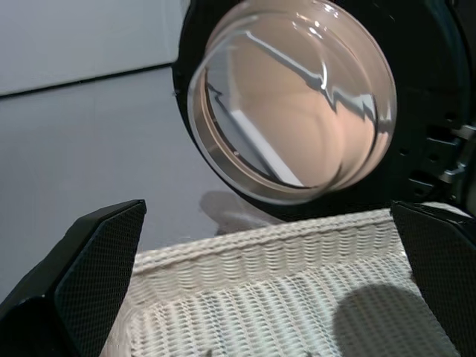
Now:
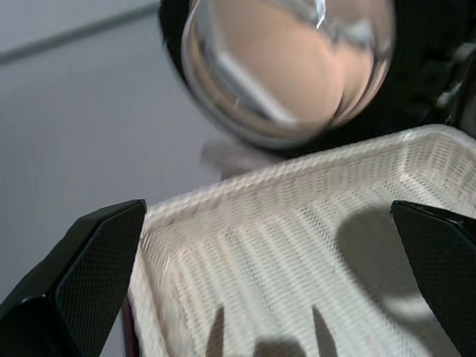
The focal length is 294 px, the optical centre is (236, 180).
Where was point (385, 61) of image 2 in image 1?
[386, 133]
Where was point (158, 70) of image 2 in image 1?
[173, 116]
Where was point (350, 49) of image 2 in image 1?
[351, 117]
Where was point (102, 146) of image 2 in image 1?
[104, 182]
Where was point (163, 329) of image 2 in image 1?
out of view
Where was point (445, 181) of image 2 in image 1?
hidden
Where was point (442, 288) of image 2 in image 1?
on the gripper
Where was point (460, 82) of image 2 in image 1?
[463, 164]
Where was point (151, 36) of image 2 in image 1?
[172, 84]
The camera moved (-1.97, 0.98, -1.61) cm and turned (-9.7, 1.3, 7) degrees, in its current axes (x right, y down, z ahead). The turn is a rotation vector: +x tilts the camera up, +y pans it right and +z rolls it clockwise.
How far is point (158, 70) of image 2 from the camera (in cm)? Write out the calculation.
In image 1: (173, 116)
Lens distortion: small
With the camera's turn undone = (173, 116) rotated by (9.7, -1.3, -7) degrees = (152, 70)
Disparity in x = 152 - 158 = -6 px, too small to triangulate
Estimated depth: about 119.7 cm
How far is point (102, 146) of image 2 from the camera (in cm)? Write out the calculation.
In image 1: (104, 182)
Lens distortion: small
With the camera's turn undone = (104, 182) rotated by (9.7, -1.3, -7) degrees = (93, 149)
Disparity in x = 93 - 102 = -9 px, too small to triangulate
Estimated depth: about 94.1 cm
